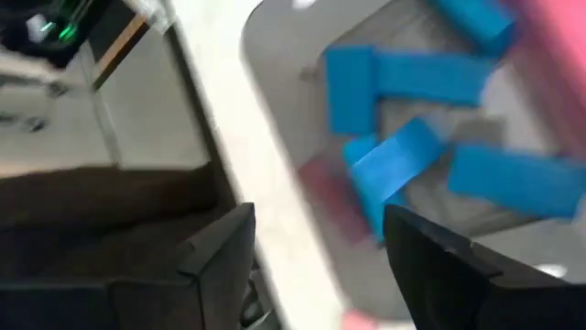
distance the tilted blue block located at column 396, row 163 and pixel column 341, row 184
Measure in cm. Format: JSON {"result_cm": 6.4}
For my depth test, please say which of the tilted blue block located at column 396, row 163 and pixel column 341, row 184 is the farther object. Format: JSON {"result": "pixel column 341, row 184"}
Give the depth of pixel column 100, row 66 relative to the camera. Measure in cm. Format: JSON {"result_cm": 201.6}
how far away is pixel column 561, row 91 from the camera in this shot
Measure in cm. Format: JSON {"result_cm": 16.8}
